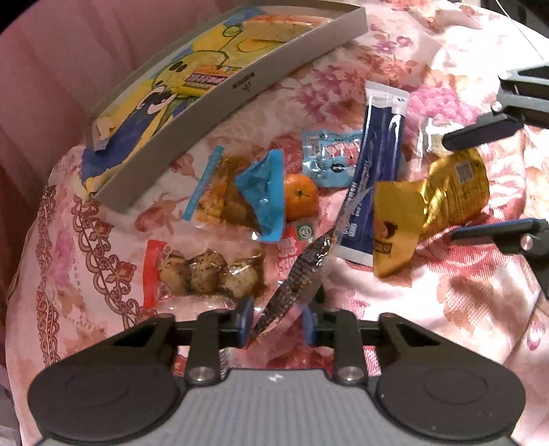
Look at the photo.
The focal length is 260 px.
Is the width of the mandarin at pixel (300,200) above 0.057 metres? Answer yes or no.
No.

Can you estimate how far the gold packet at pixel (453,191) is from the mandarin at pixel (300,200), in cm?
10.9 centimetres.

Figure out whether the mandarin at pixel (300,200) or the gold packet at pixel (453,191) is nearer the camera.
The gold packet.

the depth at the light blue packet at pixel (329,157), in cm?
20.6 centimetres.

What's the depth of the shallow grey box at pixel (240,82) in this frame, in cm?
18.9 centimetres.

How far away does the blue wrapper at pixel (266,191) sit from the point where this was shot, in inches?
7.2 inches.

